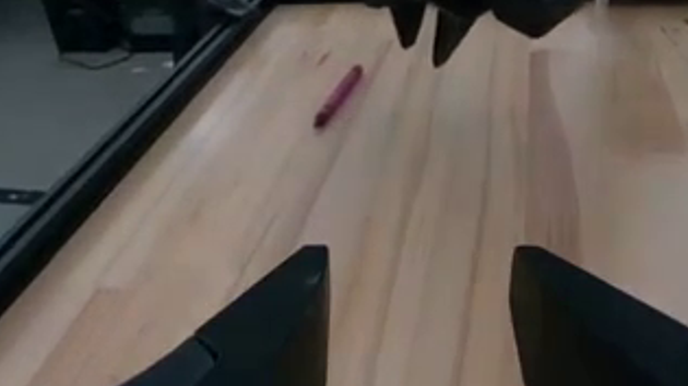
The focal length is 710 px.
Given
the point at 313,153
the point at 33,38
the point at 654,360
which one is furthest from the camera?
the point at 33,38

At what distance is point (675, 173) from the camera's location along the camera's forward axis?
1.279 feet

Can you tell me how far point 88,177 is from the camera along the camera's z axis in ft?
1.396

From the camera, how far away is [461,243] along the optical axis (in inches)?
14.20

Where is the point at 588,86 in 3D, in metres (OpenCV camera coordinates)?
(0.172, -0.075, 0.487)

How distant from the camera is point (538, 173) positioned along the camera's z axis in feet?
1.332

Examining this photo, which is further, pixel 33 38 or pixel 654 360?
pixel 33 38

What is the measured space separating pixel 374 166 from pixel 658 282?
17.6 centimetres

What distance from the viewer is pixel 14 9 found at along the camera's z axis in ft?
12.048

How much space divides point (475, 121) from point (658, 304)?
0.189 metres

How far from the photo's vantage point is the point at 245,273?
361 millimetres

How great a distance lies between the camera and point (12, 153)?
2.356 meters

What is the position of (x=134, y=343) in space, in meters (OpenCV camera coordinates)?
(-0.095, 0.068, 0.329)

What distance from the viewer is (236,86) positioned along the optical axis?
0.552m

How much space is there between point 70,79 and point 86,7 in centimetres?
35.1

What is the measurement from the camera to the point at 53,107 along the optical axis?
2.624 m

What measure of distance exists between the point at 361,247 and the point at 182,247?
0.098 metres

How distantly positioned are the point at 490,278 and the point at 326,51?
312 mm

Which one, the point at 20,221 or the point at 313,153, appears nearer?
the point at 20,221

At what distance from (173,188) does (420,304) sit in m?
0.185

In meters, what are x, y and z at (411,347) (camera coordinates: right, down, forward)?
(0.029, 0.066, 0.307)

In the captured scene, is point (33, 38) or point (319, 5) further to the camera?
point (33, 38)

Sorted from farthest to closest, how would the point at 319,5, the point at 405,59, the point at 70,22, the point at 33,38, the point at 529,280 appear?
the point at 33,38
the point at 70,22
the point at 319,5
the point at 405,59
the point at 529,280
